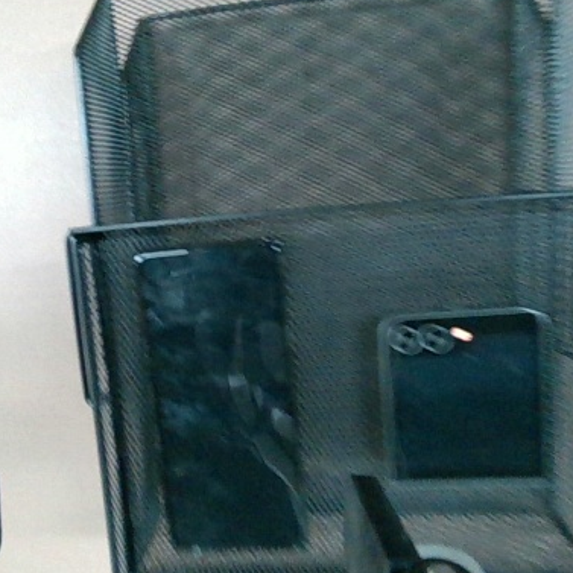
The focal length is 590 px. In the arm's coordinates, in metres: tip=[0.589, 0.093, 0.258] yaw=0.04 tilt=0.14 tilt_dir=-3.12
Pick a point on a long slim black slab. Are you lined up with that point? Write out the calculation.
Long slim black slab: at (219, 395)
Where the gripper would land: (228, 366)
Gap right in the image ~ -0.005 m
Gap up in the image ~ -0.015 m
Image right, in the arm's axes = (cos(yaw), sin(yaw)) = (cos(0.04), sin(0.04)) = (0.999, 0.040)
Image up, in the arm's axes = (-sin(yaw), cos(yaw)) = (-0.040, 0.999)
Move = gap right * image right + gap up * image up = -0.005 * (0.999, 0.040) + (-0.015) * (-0.040, 0.999) = (-0.004, -0.015) m
New position = tip + move = (0.589, 0.093) + (-0.004, -0.015) = (0.585, 0.078) m
Distance to move = sqrt((-0.004)**2 + (-0.015)**2) = 0.016 m
Lined up (within 0.02 m)? 0.016 < 0.02, so yes
